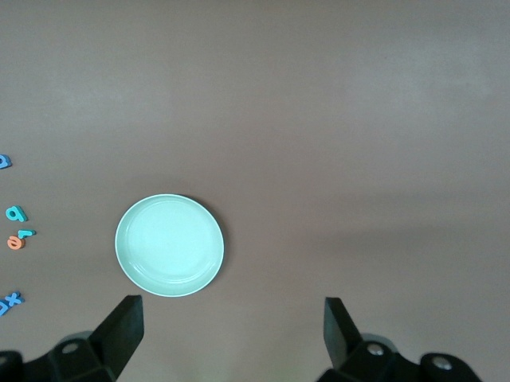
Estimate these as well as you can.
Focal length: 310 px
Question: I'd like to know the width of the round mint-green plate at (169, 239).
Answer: About 19.7cm.

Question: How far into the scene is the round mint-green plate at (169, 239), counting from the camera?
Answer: About 57.8cm.

